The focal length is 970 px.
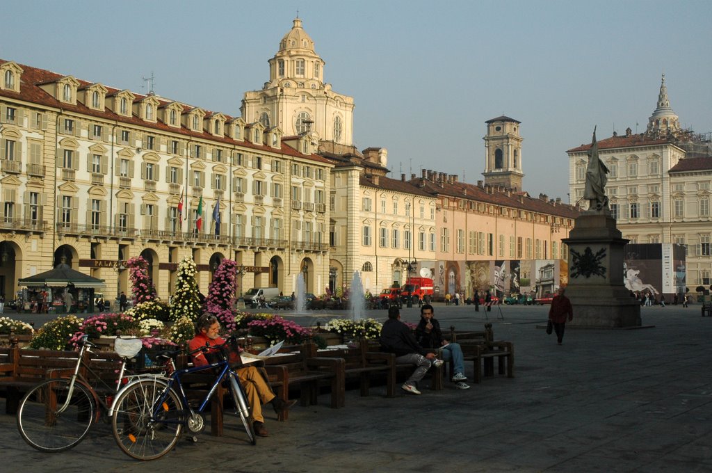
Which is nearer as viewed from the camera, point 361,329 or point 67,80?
point 361,329

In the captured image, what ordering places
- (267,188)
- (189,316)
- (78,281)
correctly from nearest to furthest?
1. (189,316)
2. (78,281)
3. (267,188)

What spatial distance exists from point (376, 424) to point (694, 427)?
341 cm

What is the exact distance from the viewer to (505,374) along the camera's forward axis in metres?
16.2

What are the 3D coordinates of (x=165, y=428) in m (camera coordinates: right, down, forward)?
(-1.73, 1.75, 8.83)

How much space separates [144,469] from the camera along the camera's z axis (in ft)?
26.8

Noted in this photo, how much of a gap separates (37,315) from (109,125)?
2061 cm

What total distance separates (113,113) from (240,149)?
12.6 m

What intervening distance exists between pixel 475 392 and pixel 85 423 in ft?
20.6

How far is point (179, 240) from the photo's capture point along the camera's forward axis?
228 feet

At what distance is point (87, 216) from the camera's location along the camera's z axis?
208 feet

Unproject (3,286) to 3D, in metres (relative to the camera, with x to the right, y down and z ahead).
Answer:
(-21.97, 3.14, 60.28)

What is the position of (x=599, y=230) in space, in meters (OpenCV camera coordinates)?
(7.96, -0.19, 31.64)

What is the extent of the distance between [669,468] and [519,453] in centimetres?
132

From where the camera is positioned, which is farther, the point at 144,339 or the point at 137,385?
the point at 144,339

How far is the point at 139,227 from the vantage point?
67062 millimetres

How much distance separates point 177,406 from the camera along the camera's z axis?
884 cm

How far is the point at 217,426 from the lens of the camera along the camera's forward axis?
968 centimetres

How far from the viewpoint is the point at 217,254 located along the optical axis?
73.7 meters

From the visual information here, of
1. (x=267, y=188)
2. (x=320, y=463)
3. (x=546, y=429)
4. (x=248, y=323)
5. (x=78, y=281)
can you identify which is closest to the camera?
(x=320, y=463)

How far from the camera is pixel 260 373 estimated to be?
32.6 ft

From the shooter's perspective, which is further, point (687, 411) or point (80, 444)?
point (687, 411)

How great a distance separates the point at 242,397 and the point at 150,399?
38.5 inches
